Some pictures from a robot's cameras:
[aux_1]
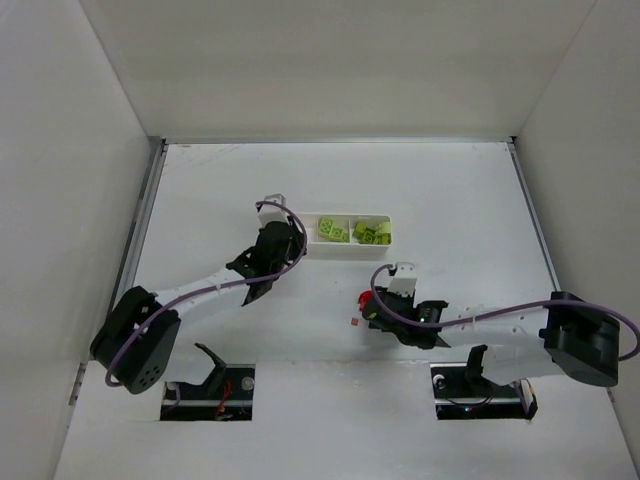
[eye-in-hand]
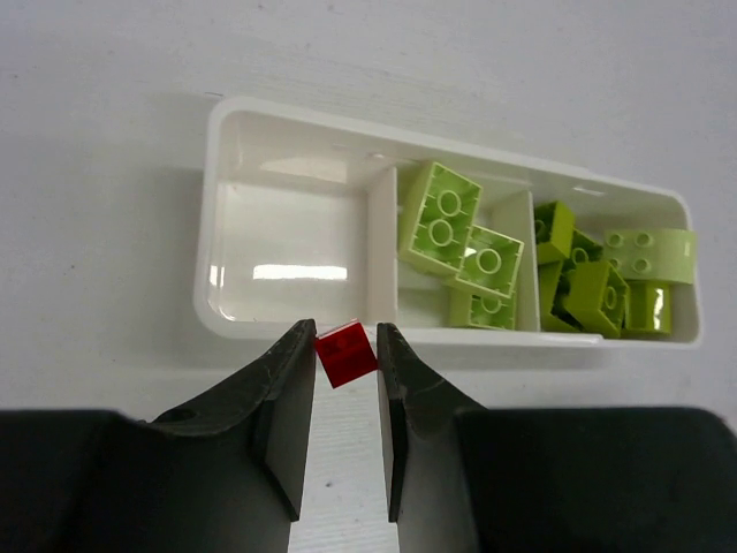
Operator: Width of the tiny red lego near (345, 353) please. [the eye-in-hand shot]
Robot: 0.016 m.
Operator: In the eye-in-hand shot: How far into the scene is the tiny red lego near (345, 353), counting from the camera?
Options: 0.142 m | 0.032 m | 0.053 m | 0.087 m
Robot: 0.142 m
